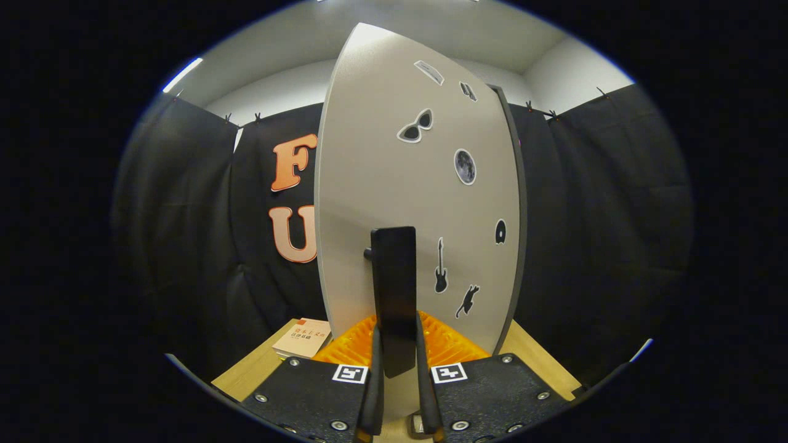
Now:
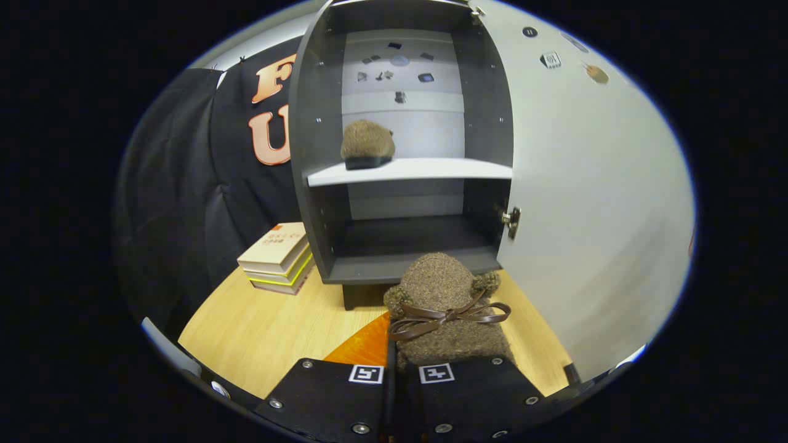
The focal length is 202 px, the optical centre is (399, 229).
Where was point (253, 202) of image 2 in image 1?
[274, 287]
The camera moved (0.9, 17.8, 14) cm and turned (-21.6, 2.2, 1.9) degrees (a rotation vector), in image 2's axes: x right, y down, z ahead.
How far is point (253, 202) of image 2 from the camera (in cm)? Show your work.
Same point in image 1: (274, 287)
Lens distortion: too large to triangulate
Depth ≈ 75.6 cm
